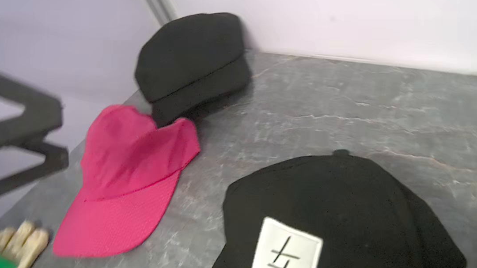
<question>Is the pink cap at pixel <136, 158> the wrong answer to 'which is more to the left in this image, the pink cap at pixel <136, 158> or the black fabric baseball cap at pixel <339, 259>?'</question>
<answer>no</answer>
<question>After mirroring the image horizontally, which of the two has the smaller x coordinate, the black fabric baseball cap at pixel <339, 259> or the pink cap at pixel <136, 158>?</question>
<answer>the black fabric baseball cap</answer>
